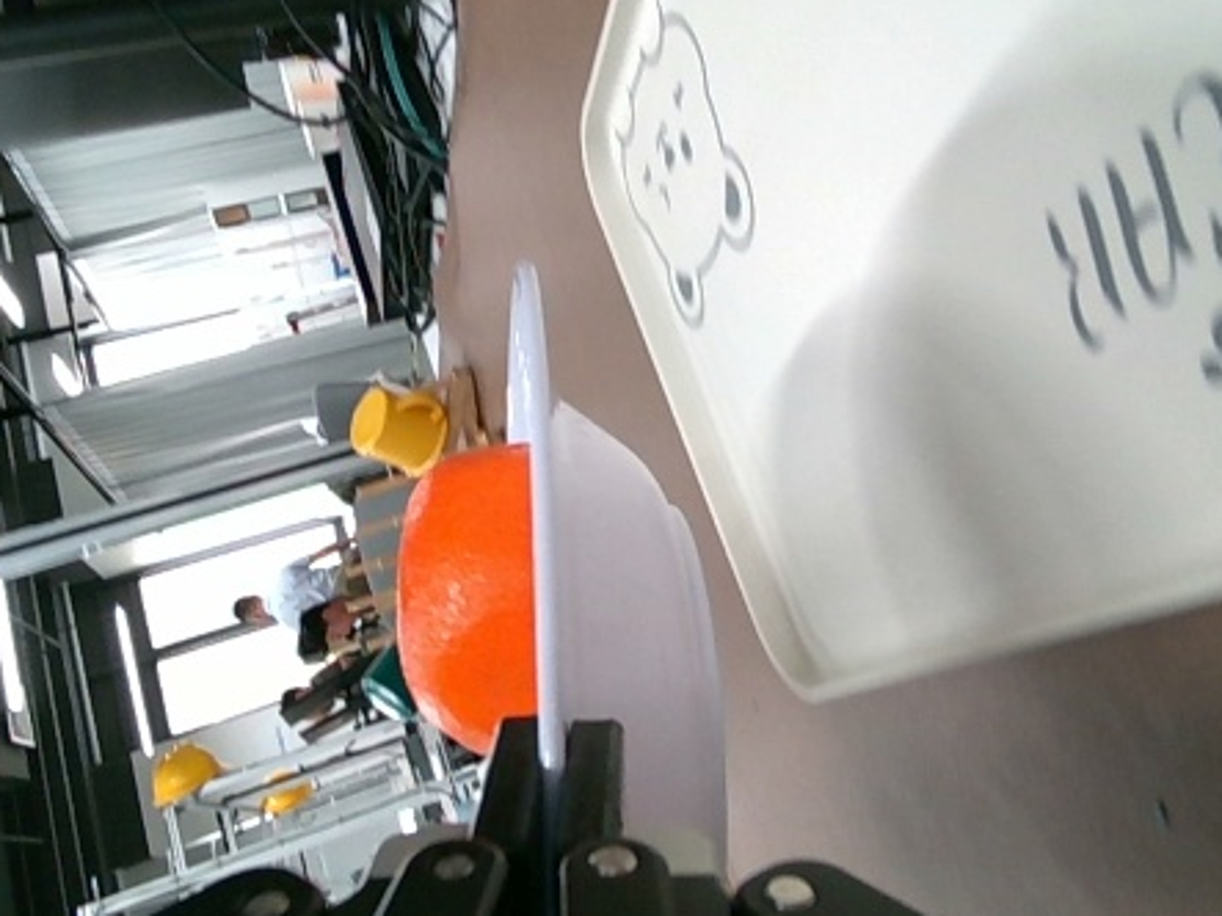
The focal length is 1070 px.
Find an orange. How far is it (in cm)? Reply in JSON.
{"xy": [464, 533], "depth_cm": 20.7}
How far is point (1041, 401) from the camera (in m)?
0.250
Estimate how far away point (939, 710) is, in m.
0.342
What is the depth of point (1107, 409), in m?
0.230
